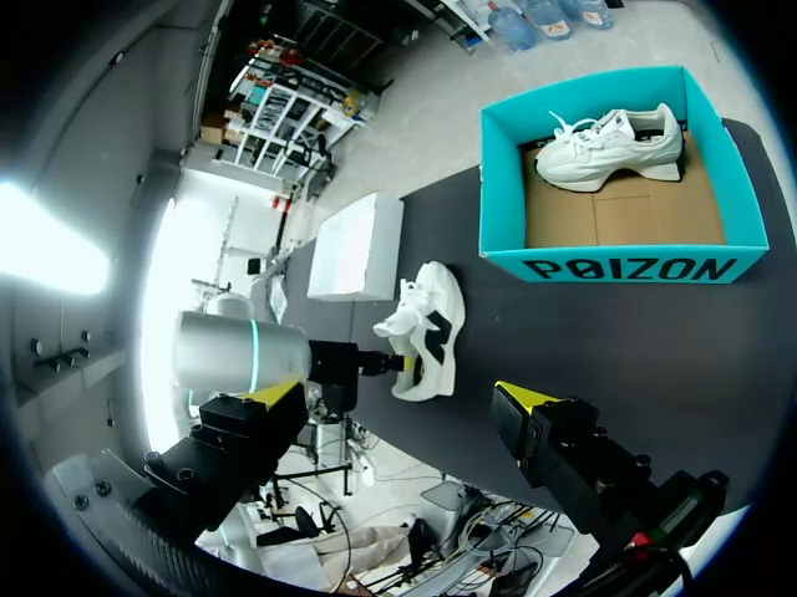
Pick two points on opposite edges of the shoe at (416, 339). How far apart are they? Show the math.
Real span ~ 28.3 cm
Opposite edges: (407, 399), (429, 263)
Apparent span = sqrt((429 - 407)**2 + (399 - 263)**2) = 138 px
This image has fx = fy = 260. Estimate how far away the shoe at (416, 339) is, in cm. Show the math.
Distance = focal length * real span / apparent span = 260 * 28.3 / 138 = 53.3 cm
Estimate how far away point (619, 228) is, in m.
0.306
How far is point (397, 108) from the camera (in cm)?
245.1
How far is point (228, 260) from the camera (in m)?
3.871
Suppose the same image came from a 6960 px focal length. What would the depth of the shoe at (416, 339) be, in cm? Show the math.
Distance = focal length * real span / apparent span = 6960 * 28.3 / 138 = 1427.3 cm
